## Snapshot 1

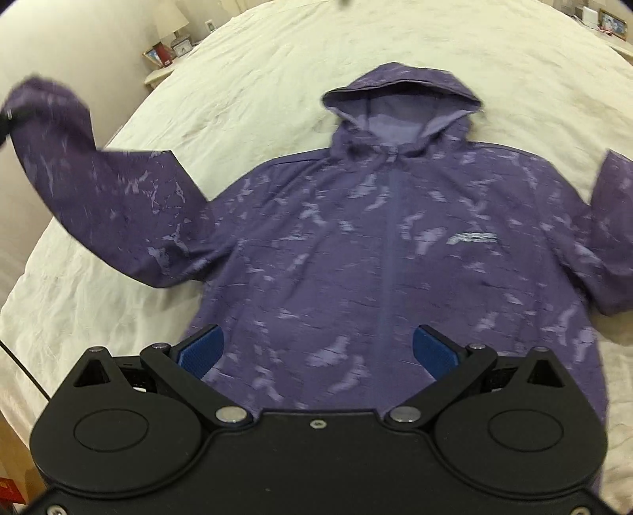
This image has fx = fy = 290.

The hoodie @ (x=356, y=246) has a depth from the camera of 28 centimetres.
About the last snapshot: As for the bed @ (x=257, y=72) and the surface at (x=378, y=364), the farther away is the bed @ (x=257, y=72).
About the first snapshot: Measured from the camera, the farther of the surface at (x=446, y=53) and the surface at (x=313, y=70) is the surface at (x=313, y=70).
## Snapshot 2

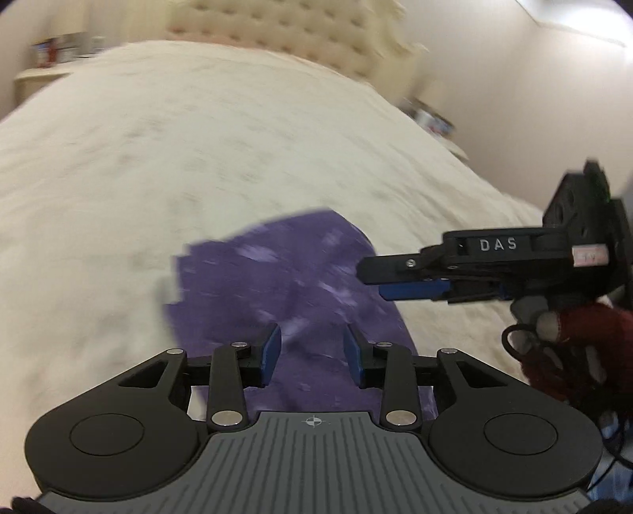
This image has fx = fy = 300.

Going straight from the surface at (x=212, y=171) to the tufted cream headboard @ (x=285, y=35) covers 133 centimetres.
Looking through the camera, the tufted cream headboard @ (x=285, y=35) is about 120 centimetres away.
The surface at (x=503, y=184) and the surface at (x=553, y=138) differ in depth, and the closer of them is the surface at (x=553, y=138).
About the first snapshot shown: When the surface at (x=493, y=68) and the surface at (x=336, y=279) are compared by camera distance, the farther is the surface at (x=493, y=68).
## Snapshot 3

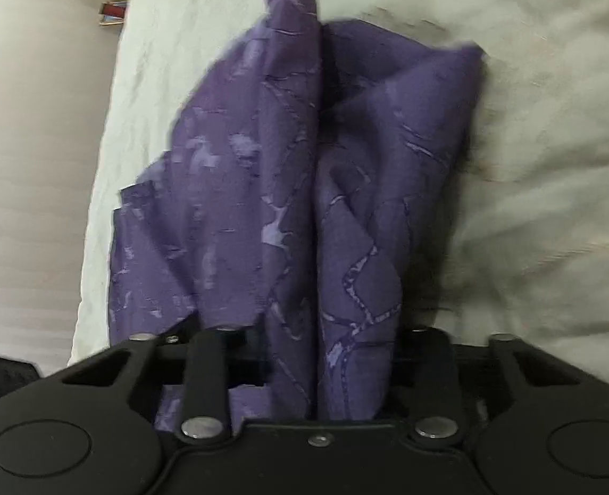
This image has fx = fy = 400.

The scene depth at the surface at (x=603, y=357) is 8 centimetres.
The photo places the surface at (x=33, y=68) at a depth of 143 centimetres.
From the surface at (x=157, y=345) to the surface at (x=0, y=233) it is 189 centimetres.
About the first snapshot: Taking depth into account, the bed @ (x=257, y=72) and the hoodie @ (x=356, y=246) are 59 centimetres apart.
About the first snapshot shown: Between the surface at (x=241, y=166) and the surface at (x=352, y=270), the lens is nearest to the surface at (x=352, y=270).
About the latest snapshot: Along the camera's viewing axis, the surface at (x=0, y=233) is 142 centimetres out.
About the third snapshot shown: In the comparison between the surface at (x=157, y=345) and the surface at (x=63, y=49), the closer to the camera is the surface at (x=157, y=345).
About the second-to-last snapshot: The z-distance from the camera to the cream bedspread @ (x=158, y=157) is 39 centimetres.
